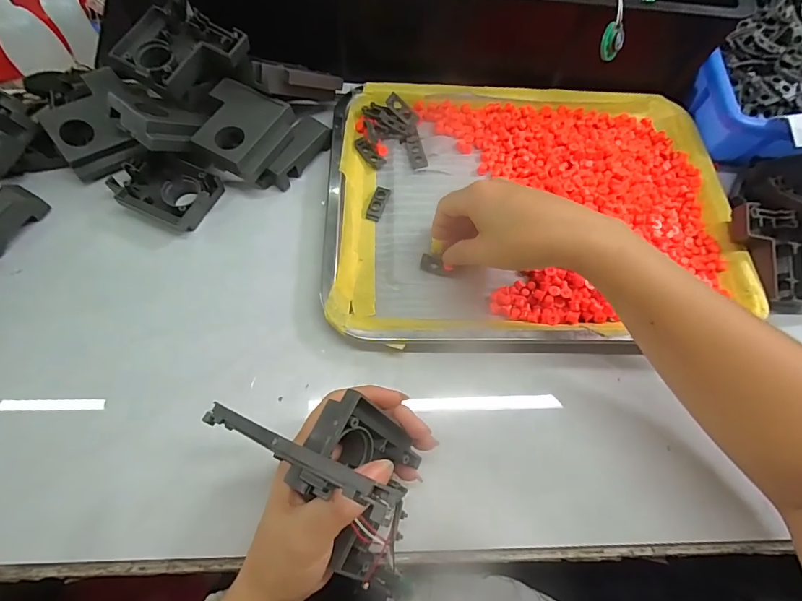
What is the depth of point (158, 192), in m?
0.344
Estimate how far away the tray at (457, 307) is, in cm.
36.4
